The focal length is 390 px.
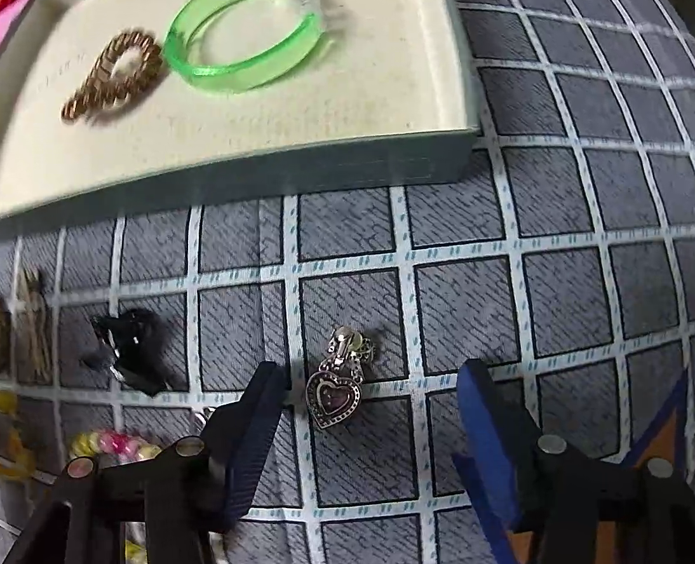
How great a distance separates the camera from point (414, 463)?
0.114m

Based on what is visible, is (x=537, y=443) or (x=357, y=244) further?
(x=357, y=244)

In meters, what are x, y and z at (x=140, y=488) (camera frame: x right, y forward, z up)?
(-0.045, 0.067, -0.044)

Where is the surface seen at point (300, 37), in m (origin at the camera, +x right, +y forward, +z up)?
(-0.020, 0.132, 0.096)

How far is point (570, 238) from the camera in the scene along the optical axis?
0.123 m

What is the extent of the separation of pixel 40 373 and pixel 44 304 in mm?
31

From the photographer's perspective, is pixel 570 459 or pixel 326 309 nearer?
pixel 570 459

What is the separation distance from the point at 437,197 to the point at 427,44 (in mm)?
73

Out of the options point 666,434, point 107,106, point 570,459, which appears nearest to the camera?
point 570,459

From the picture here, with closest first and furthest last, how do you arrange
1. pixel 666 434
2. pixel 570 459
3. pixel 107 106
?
pixel 570 459
pixel 666 434
pixel 107 106

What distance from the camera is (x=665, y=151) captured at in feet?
0.415

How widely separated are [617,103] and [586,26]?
53 mm

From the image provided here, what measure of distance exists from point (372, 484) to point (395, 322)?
0.053 m

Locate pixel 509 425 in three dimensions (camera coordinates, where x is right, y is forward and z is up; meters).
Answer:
(0.037, 0.080, -0.033)

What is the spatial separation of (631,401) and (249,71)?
18.8 cm

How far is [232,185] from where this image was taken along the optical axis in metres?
0.122

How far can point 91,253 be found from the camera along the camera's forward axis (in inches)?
5.49

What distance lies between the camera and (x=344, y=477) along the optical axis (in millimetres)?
115

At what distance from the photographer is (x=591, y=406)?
11.1 cm

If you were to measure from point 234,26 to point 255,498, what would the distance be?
0.199m

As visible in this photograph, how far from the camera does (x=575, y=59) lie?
13.9cm

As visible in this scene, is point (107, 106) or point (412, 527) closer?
point (412, 527)

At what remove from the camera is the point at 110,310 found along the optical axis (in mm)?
133
